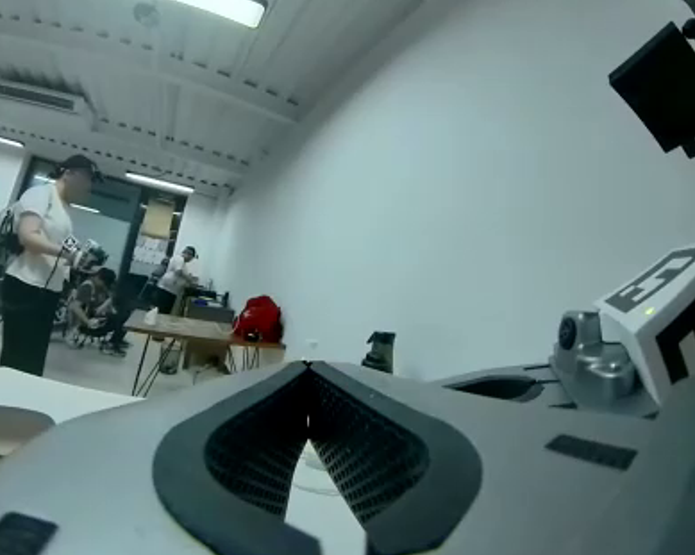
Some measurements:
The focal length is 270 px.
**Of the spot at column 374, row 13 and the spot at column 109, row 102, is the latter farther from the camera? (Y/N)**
Y

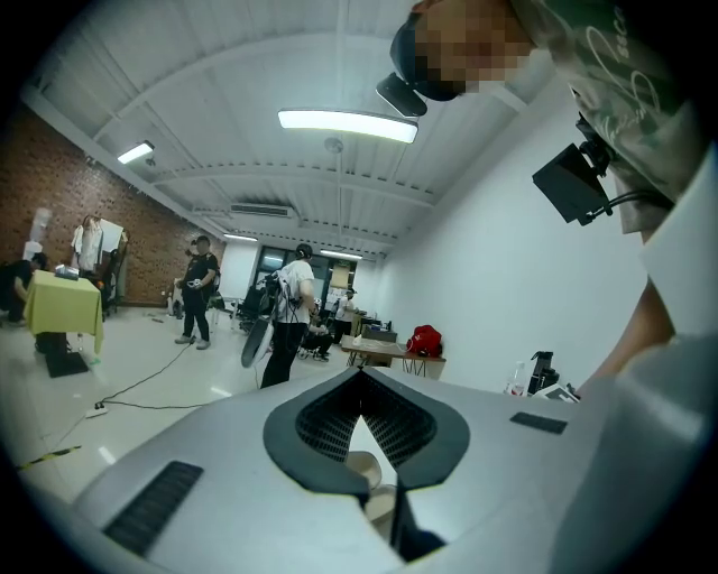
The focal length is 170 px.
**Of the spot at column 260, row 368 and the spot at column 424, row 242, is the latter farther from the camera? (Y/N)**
Y

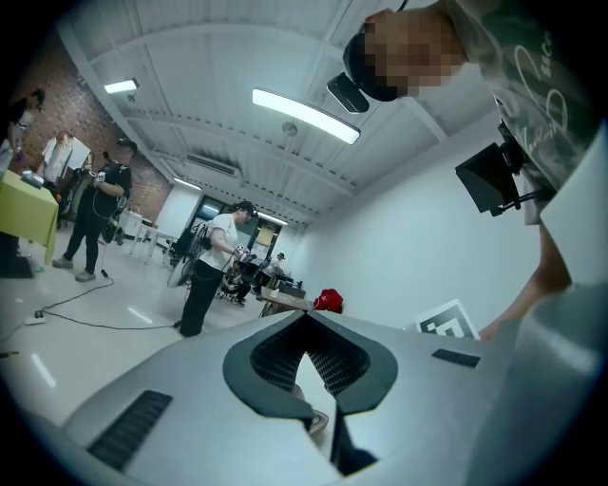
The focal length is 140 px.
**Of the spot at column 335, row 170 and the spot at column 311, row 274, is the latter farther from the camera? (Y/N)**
Y

